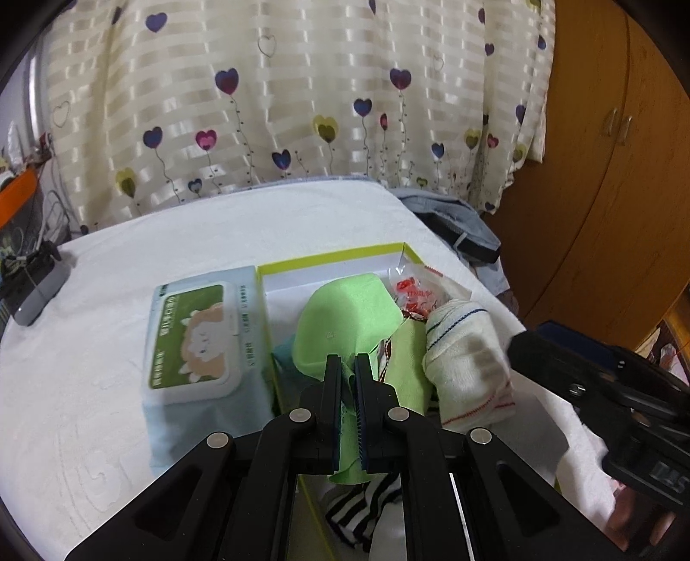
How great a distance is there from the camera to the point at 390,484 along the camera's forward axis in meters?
0.112

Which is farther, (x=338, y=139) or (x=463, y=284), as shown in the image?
(x=338, y=139)

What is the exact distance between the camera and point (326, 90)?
46.7 cm

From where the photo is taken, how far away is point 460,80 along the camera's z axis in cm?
50.6

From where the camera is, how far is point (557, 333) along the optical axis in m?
0.114

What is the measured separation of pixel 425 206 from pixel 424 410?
0.550 metres

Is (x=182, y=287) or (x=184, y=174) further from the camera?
(x=184, y=174)

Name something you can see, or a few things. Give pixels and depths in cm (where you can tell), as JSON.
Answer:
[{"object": "red-printed plastic packet", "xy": [414, 288], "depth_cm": 21.7}, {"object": "green label", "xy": [194, 341], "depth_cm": 13.3}, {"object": "light green cloth", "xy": [345, 319], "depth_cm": 14.3}, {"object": "white bed cover", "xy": [130, 275], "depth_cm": 25.5}, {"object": "wooden wardrobe", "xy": [604, 172]}, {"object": "black-and-white striped cloth", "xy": [367, 505], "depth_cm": 11.1}]

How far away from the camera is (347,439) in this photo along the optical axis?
0.105 m

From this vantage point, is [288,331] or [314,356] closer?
[314,356]

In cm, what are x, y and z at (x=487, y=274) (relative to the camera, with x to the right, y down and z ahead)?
(34.7, -4.5, 58.1)

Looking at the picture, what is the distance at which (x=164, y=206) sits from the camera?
18.44 inches

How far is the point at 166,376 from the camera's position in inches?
4.49

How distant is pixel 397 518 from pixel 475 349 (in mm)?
99

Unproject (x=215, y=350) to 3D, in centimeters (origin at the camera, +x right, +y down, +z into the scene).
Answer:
(-7.0, 3.1, 13.0)

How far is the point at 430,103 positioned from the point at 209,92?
546 millimetres

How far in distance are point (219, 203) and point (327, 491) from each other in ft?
1.313

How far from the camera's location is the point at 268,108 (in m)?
0.423
